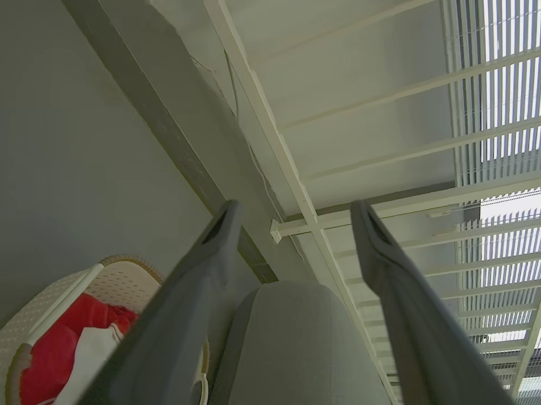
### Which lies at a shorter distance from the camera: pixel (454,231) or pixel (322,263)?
Pixel (454,231).

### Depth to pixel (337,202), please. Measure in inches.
Around 47.4 in.

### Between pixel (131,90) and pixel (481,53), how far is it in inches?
Around 34.3 in.

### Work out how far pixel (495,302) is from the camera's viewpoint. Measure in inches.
Around 44.9 in.

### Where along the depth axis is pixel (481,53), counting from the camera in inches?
Around 25.8 in.

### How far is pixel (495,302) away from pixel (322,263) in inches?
Around 30.7 in.

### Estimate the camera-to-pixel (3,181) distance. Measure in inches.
Around 15.3 in.

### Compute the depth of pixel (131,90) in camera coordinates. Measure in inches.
Around 24.4 in.

